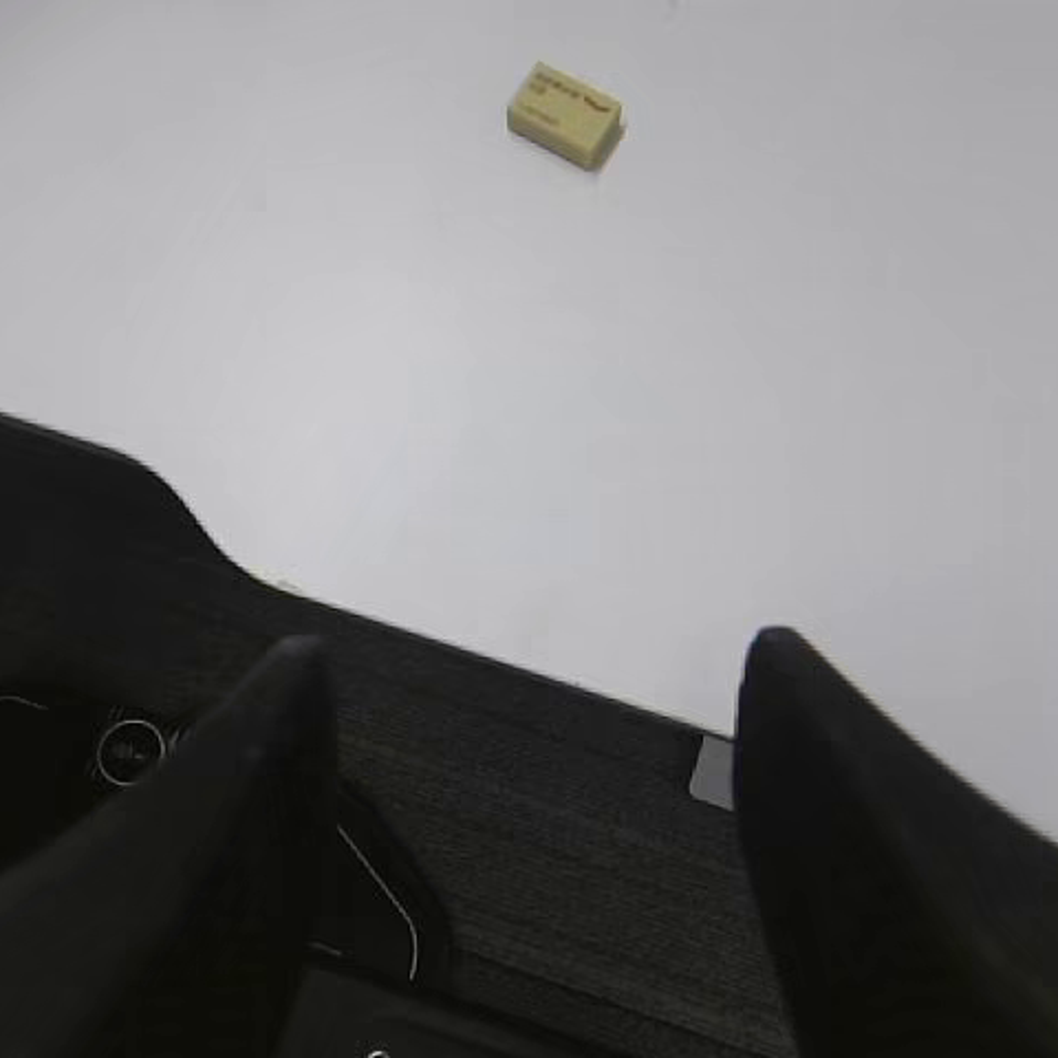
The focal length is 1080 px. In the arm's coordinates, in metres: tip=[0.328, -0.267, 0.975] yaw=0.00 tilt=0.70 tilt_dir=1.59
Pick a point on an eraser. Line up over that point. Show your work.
Eraser: at (560, 111)
Going straight down, the gripper lands at: (539, 781)
Offset right in the picture ~ 0.009 m
Offset up in the picture ~ 0.202 m
Picture right, in the arm's axes = (cos(yaw), sin(yaw)) = (cos(0.00), sin(0.00)) = (1.000, 0.000)
Picture up, in the arm's axes = (-sin(yaw), cos(yaw)) = (0.000, 1.000)
Move = offset right * picture right + offset up * picture up = 0.009 * (1.000, 0.000) + 0.202 * (0.000, 1.000) = (0.009, 0.202) m
Target = tip + move = (0.328, -0.267) + (0.009, 0.202) = (0.337, -0.065) m
Length of the move = sqrt(0.009**2 + 0.202**2) = 0.202 m
Already lined up (within 0.02 m)? 0.202 >= 0.02, so no
